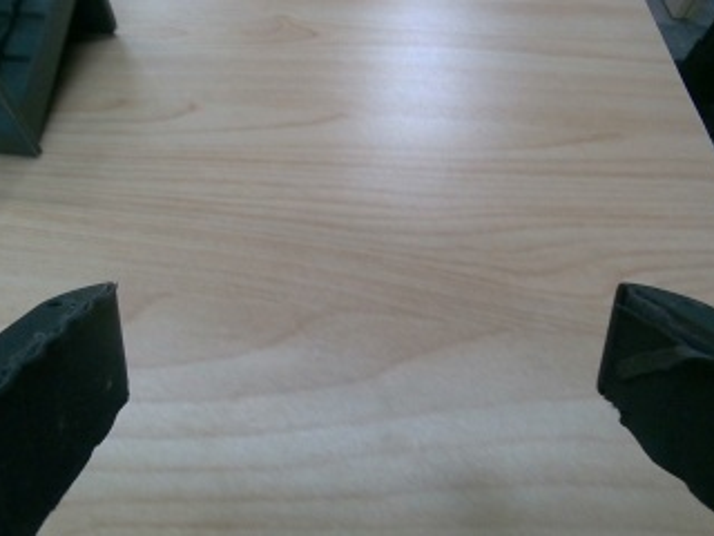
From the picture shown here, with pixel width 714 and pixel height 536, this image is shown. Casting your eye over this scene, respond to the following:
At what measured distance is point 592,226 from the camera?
178 millimetres

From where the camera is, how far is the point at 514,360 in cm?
14.8

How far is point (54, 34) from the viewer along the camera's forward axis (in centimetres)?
19.8

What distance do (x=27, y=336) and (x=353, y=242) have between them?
116 millimetres

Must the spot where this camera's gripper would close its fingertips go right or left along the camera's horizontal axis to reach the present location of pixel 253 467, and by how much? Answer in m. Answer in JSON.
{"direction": "left", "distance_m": 0.028}

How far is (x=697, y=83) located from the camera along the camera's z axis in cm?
122.8

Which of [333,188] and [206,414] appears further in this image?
[333,188]

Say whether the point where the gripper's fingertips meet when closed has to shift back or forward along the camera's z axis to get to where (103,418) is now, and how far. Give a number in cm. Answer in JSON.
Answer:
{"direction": "back", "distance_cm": 3.6}

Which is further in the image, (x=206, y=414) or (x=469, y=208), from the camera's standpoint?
(x=469, y=208)

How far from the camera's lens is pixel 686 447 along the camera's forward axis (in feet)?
0.241

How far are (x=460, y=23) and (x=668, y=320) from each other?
219 mm

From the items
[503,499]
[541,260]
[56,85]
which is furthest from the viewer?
[56,85]

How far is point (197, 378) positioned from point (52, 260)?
0.073m

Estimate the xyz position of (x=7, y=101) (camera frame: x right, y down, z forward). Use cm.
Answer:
(-13.4, -6.4, 17.4)

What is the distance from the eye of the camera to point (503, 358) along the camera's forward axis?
0.148 meters

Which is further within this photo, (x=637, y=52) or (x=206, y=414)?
(x=637, y=52)

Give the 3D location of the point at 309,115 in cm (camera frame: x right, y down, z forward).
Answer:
(-2.1, -6.6, 20.8)

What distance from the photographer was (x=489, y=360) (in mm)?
148

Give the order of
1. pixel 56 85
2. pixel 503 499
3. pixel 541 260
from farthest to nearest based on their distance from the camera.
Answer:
pixel 56 85, pixel 541 260, pixel 503 499

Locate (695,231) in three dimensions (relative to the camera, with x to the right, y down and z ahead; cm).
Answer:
(11.7, -1.3, 17.8)

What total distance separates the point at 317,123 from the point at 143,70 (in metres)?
0.094

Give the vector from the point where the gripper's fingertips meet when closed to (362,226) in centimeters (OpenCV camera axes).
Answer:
(0.1, -2.1, 6.1)

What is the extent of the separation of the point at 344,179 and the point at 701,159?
139 mm

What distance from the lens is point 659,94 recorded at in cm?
22.0

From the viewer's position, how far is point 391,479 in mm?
128

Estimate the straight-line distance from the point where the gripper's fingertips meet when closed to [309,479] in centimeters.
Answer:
5.3

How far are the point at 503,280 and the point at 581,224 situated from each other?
4.0 centimetres
